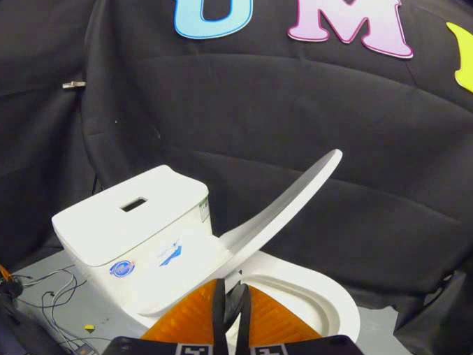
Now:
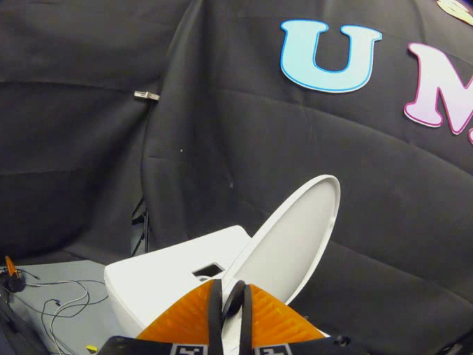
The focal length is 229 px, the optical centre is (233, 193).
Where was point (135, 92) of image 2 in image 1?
[63, 85]
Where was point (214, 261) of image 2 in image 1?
[140, 196]
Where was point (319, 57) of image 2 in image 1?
[206, 12]
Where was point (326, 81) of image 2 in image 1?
[214, 29]
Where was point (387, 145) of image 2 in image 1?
[280, 66]
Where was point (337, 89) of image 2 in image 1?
[224, 33]
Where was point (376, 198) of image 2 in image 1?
[285, 116]
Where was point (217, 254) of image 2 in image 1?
[144, 190]
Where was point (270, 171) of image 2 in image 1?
[186, 117]
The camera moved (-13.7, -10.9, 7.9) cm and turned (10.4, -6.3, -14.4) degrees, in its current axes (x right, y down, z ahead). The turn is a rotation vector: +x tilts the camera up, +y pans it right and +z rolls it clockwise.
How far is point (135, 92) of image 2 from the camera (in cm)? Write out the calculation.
Same point in image 1: (63, 85)
Lens distortion: too large to triangulate
Depth ≈ 82.3 cm
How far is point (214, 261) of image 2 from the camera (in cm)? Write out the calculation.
Same point in image 1: (140, 196)
Lens distortion: too large to triangulate
Depth ≈ 44.4 cm
